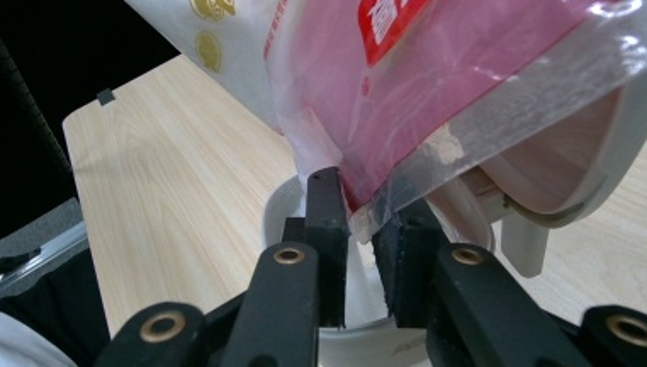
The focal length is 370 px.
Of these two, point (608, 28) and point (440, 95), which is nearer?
point (608, 28)

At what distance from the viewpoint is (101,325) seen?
0.359 metres

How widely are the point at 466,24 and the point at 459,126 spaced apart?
19mm

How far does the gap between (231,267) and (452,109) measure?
223 mm

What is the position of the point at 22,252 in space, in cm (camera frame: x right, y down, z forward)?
(-103.1, 23.6, 126.3)

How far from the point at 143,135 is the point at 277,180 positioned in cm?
20.9

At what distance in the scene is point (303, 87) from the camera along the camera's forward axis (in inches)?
5.69

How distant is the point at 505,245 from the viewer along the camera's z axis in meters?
0.180

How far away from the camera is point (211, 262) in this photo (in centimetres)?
27.0

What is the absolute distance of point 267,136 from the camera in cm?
35.9

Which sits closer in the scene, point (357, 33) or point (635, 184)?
point (357, 33)

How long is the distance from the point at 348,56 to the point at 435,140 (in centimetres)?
4.1

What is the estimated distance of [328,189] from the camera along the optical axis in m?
0.101

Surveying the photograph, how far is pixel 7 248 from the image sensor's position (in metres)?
1.290

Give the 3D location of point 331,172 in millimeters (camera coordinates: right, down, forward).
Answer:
(3, -4, 121)

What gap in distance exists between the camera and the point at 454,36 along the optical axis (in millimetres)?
71

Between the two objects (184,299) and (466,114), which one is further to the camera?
(184,299)

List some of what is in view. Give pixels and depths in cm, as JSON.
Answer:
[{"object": "bag", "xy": [474, 65], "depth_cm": 6.7}, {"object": "cup", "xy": [291, 204], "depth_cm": 15.9}]
